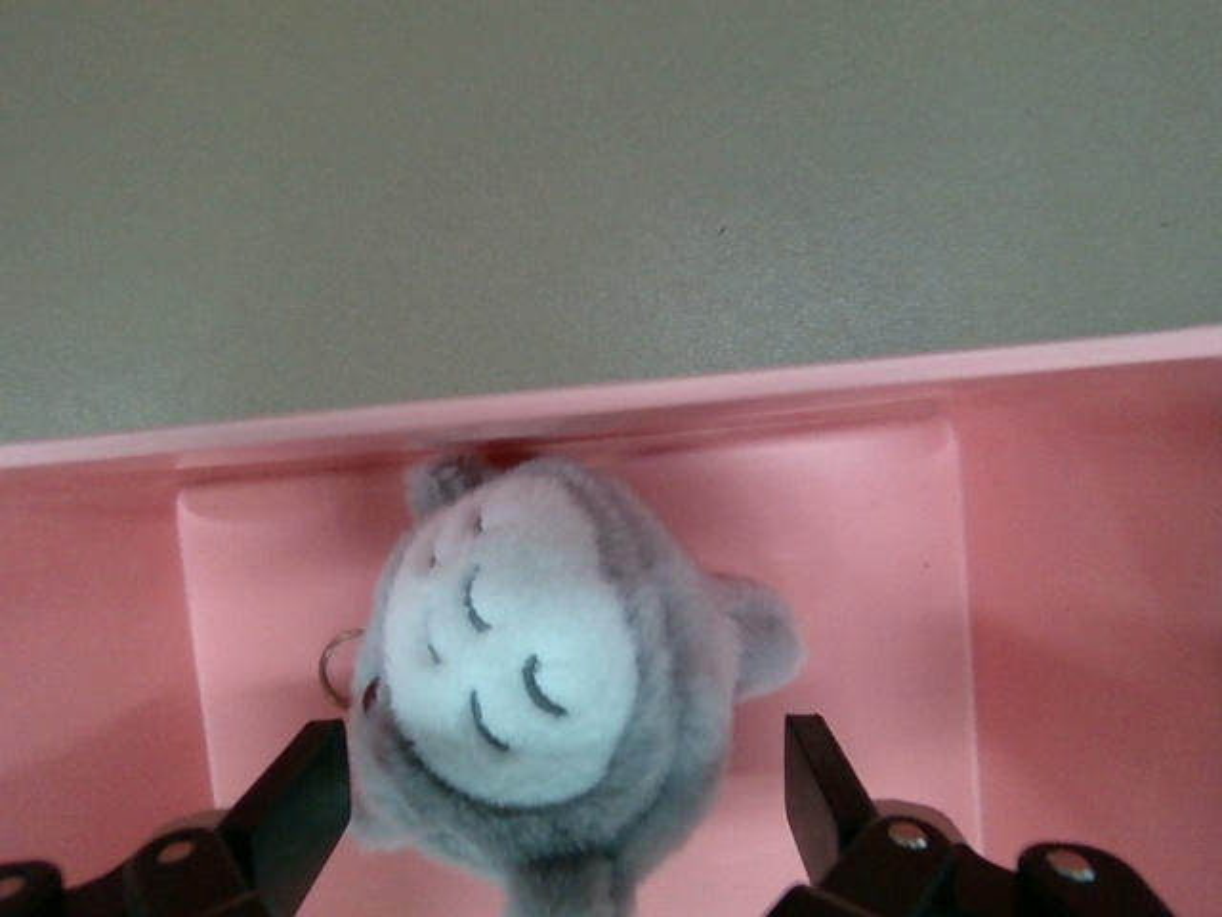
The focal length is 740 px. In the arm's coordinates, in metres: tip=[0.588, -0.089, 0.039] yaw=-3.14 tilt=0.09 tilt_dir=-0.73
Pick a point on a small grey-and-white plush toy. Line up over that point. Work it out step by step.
Small grey-and-white plush toy: at (554, 667)
Spot straight below the gripper: (566, 730)
Error right in the picture ≈ 0.002 m
Error up in the picture ≈ 0.024 m
Picture right, in the arm's axes = (cos(yaw), sin(yaw)) = (cos(-3.14), sin(-3.14)) = (-1.000, -0.002)
Picture up, in the arm's axes = (-sin(yaw), cos(yaw)) = (0.002, -1.000)
Move = error right × picture right + error up × picture up = 0.002 × (-1.000, -0.002) + 0.024 × (0.002, -1.000) = (-0.002, -0.024) m
Goal = tip + move = (0.588, -0.089) + (-0.002, -0.024) = (0.586, -0.113) m
Length of the move = √((-0.002)² + (-0.024)²) = 0.024 m
Already lined up (within 0.02 m)? 0.024 ≥ 0.02, so no
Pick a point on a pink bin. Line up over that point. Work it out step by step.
Pink bin: at (986, 530)
Spot straight below the gripper: (566, 730)
Error right in the picture ≈ 0.103 m
Error up in the picture ≈ 0.040 m
Picture right, in the arm's axes = (cos(yaw), sin(yaw)) = (cos(-3.14), sin(-3.14)) = (-1.000, -0.002)
Picture up, in the arm's axes = (-sin(yaw), cos(yaw)) = (0.002, -1.000)
Move = error right × picture right + error up × picture up = 0.103 × (-1.000, -0.002) + 0.040 × (0.002, -1.000) = (-0.103, -0.040) m
Goal = tip + move = (0.588, -0.089) + (-0.103, -0.040) = (0.485, -0.129) m
Length of the move = √((-0.103)² + (-0.040)²) = 0.110 m
Already lined up (within 0.02 m)? 0.110 ≥ 0.02, so no
